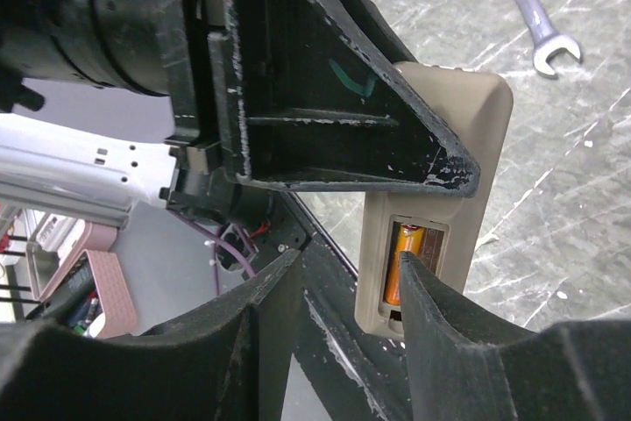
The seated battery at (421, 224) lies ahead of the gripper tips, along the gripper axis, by 1.2 centimetres.
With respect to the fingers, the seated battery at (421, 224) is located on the right.
